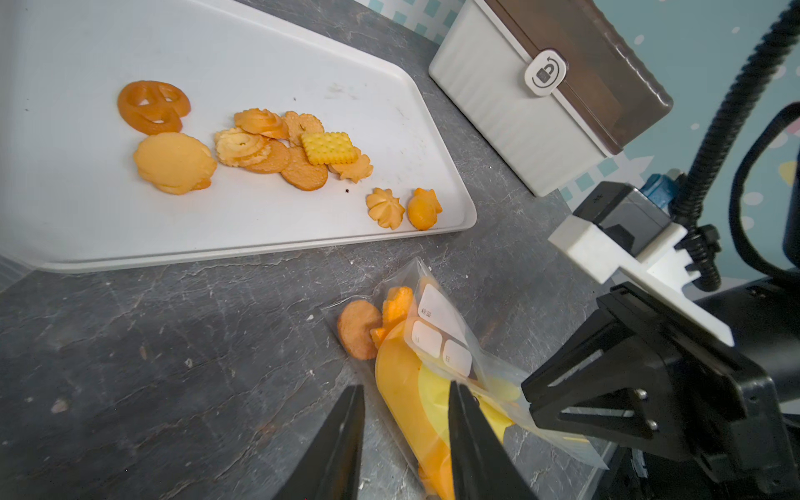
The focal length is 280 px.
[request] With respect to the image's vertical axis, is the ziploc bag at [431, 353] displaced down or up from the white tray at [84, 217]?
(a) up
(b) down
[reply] b
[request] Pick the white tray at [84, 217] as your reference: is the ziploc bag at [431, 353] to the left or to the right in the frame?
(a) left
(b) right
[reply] b
